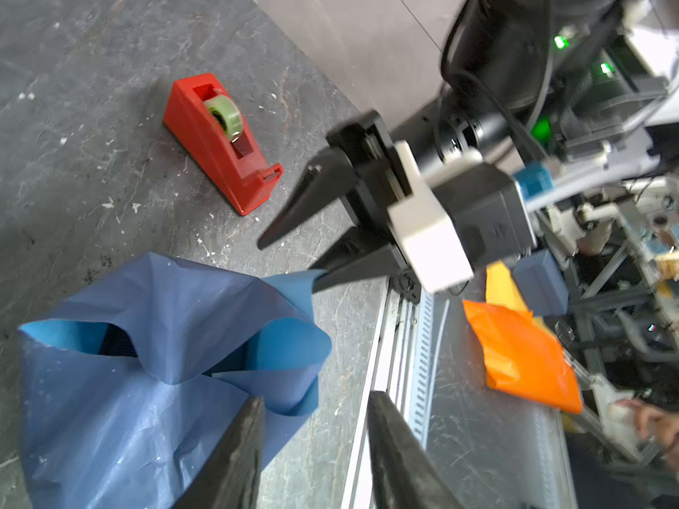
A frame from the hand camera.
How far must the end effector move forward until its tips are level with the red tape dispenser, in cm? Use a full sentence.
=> Depth-wise, along the approach, the red tape dispenser lies in front of the fingers by 29.5 cm.
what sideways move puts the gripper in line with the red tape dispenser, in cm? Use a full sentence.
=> The side offset from the fingertips to the red tape dispenser works out to 11.8 cm left.
